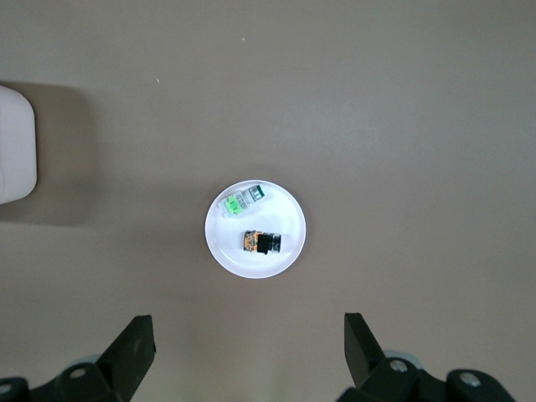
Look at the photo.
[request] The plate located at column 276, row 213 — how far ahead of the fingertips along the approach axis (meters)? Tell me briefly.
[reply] Still 0.440m.
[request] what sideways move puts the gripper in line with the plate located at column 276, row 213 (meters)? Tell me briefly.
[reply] 0.028m to the right.
